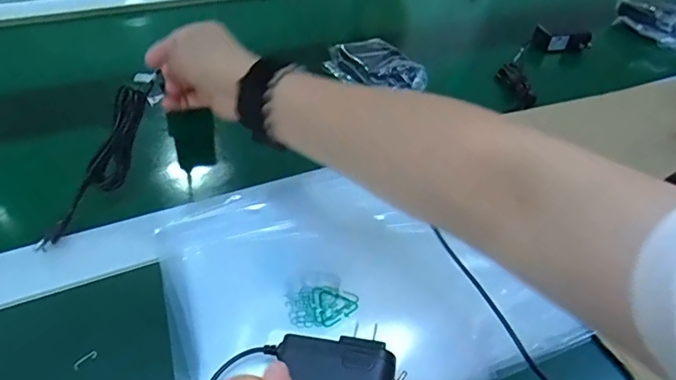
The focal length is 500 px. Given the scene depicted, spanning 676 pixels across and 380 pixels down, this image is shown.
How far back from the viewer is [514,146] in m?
0.283

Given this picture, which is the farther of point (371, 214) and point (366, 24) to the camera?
point (366, 24)

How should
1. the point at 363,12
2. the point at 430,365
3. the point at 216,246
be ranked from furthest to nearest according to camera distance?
the point at 363,12
the point at 216,246
the point at 430,365

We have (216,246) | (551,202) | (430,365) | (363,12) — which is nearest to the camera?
(551,202)

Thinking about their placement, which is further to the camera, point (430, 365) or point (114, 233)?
point (114, 233)

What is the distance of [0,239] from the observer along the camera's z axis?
54.1cm

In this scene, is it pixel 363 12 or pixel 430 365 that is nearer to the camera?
pixel 430 365

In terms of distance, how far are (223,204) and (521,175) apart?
0.849 ft

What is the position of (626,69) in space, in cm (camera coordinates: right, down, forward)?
(48.2, -20.1, 83.5)

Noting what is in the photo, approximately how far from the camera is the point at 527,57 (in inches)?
28.57

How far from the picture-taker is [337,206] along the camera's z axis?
434 mm

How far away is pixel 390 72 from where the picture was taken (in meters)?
0.570

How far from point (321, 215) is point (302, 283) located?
70 mm

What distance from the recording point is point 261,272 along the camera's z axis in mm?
387

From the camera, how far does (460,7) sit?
126.3 centimetres

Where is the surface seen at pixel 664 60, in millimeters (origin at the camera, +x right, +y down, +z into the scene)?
(501, -199, 767)

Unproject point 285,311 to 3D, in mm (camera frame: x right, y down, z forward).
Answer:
(-39, 89, 365)

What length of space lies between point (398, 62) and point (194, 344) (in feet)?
1.333

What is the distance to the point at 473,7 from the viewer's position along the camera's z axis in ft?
4.091

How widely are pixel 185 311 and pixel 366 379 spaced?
14.3 centimetres

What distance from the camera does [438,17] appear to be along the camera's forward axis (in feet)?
4.337

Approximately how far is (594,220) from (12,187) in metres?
0.573

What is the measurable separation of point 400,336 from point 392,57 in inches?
14.57
